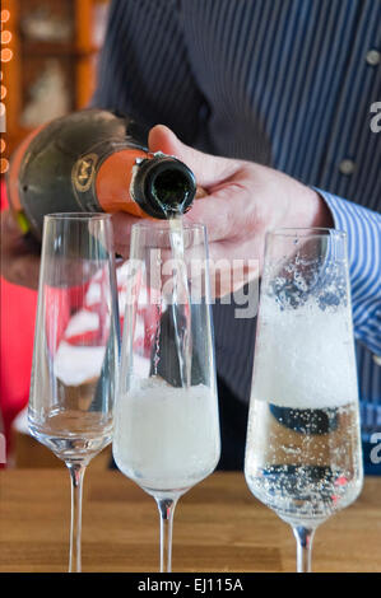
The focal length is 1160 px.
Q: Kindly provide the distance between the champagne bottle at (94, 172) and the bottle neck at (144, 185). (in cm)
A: About 10.0 cm.
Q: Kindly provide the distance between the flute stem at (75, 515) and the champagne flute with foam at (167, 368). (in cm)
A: About 10.9 cm.
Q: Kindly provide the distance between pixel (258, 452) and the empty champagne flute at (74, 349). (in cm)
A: About 12.2 cm.
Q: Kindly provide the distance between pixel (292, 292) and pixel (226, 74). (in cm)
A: About 39.6 cm.
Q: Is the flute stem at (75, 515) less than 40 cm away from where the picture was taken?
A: No.
